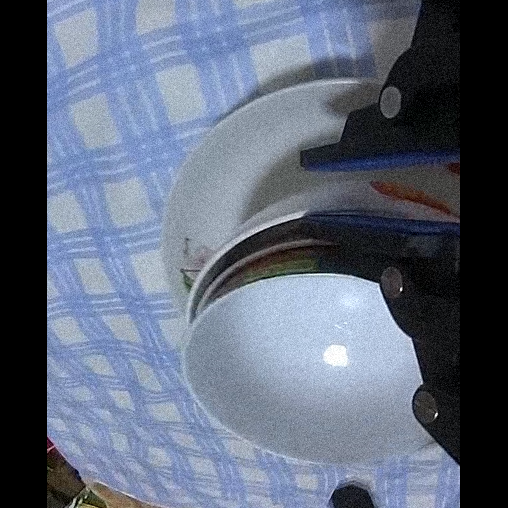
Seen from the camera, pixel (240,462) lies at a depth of 359 mm.
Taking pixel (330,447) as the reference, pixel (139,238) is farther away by 71 mm.
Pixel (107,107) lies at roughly 199 mm from the camera.
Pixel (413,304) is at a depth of 78 mm.
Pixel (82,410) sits 418 mm from the camera.
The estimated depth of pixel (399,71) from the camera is 73 mm.
